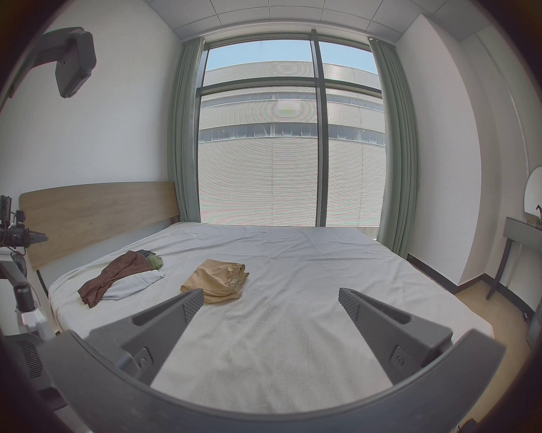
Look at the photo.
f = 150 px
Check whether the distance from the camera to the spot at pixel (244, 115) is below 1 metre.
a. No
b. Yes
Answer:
a. No
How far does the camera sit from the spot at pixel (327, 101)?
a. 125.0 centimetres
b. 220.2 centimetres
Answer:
a. 125.0 centimetres
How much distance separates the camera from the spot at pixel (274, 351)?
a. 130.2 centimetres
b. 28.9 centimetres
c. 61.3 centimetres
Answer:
b. 28.9 centimetres
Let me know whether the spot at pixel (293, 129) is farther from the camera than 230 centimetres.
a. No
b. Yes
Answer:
a. No
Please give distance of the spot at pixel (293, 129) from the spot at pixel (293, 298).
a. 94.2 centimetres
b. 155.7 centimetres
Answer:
b. 155.7 centimetres
